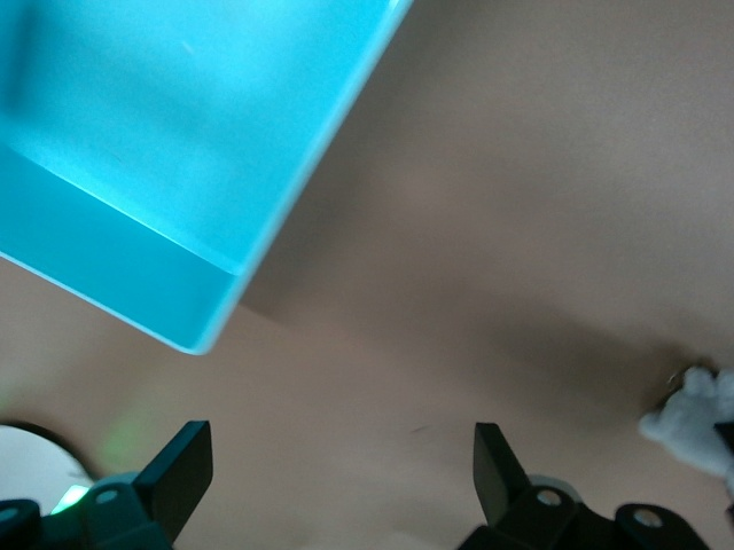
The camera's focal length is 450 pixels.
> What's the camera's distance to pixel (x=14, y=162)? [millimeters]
354 mm
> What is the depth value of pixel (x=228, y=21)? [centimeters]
30.3 cm
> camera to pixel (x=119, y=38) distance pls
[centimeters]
31.4 cm
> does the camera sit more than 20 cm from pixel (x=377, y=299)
yes
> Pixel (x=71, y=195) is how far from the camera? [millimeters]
363 mm
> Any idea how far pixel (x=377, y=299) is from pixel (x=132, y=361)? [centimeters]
27.3 cm
